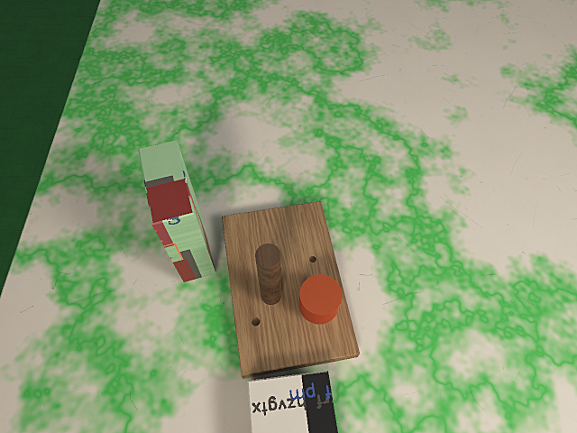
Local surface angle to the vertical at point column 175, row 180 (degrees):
90
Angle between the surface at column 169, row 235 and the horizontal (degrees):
90
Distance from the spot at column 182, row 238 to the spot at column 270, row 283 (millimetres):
56
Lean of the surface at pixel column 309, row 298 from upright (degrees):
90
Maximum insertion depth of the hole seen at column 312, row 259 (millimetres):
4
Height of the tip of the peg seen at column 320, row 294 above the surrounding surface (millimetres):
20
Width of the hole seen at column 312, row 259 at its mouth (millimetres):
5
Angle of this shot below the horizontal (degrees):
61
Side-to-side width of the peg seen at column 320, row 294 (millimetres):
26
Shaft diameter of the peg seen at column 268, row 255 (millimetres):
13
